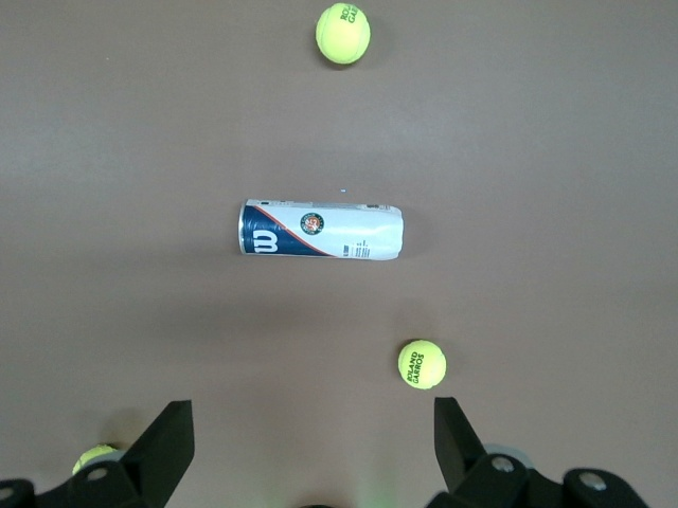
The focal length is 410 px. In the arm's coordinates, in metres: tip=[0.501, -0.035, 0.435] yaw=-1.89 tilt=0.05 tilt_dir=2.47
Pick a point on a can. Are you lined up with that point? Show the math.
Can: pixel (273, 228)
Spot straight below the gripper: (335, 254)
Gap right in the picture ≈ -0.077 m
Gap up in the picture ≈ 0.036 m
Picture right, in the arm's axes = (cos(yaw), sin(yaw)) = (cos(-1.89), sin(-1.89)) = (-0.314, -0.949)
Picture up, in the arm's axes = (-sin(yaw), cos(yaw)) = (0.949, -0.314)
Move = gap right * picture right + gap up * picture up = -0.077 * (-0.314, -0.949) + 0.036 * (0.949, -0.314) = (0.058, 0.062) m
Target = tip + move = (0.501, -0.035) + (0.058, 0.062) = (0.559, 0.027) m
Length of the move = sqrt(0.058^2 + 0.062^2) = 0.085 m
Lined up (within 0.02 m)? 0.085 >= 0.02, so no
